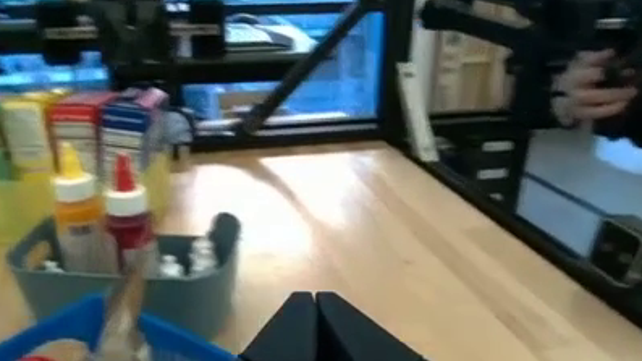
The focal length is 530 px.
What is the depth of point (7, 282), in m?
0.438
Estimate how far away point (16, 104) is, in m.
0.484
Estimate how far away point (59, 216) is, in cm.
38.1
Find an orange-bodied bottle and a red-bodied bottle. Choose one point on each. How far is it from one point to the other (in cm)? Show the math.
Orange-bodied bottle: at (86, 251), depth ≈ 38.8 cm
Red-bodied bottle: at (130, 217), depth ≈ 35.3 cm
Gap across the image ≈ 4.8 cm
Depth gap = 38.8 - 35.3 = 3.5 cm
Distance = sqrt(gap across the image^2 + depth gap^2) = sqrt(4.8^2 + 3.5^2) = 5.9 cm
